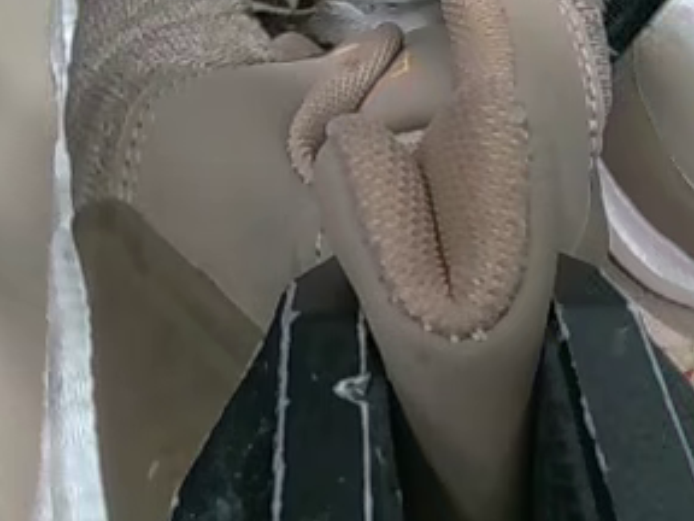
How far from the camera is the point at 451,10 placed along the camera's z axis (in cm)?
9.8

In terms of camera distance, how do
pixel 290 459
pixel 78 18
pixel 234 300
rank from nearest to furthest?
pixel 290 459
pixel 234 300
pixel 78 18

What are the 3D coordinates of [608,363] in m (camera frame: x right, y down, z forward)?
(0.019, 0.007, 0.068)

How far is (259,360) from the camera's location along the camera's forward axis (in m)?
0.070

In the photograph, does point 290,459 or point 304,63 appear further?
point 304,63

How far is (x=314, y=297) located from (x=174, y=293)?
0.034 meters

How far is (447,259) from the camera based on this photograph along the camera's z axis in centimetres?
7.3

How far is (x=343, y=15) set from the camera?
0.130 m

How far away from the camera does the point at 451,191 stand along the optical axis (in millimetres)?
76

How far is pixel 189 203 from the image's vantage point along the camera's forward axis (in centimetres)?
10.7

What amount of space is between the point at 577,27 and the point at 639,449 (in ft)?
0.184

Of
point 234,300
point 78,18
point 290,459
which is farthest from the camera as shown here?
point 78,18

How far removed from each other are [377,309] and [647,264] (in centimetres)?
30.7

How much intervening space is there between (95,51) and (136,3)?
0.42 inches

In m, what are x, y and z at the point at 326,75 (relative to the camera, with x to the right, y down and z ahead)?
(-0.003, -0.022, 0.112)

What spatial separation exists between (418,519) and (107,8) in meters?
0.097

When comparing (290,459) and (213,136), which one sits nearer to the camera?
(290,459)

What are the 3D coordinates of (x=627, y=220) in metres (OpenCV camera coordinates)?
(0.106, -0.015, 0.357)

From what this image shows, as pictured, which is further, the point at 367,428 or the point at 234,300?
the point at 234,300

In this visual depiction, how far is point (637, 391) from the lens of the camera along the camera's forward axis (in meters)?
0.066

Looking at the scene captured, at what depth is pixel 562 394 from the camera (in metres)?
0.067

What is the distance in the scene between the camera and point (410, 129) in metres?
0.104
